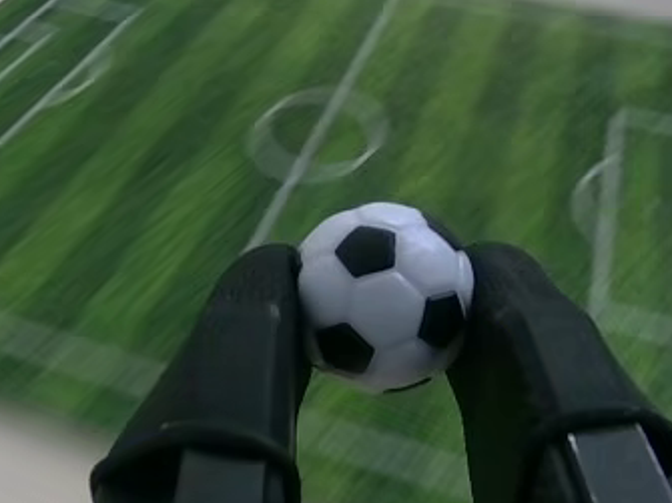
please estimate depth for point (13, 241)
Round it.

19 cm

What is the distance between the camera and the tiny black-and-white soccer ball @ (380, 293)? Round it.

8 cm

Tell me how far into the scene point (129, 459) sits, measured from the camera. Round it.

6 cm

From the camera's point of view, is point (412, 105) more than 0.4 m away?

no

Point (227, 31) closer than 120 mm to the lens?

no

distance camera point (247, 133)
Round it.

22 cm

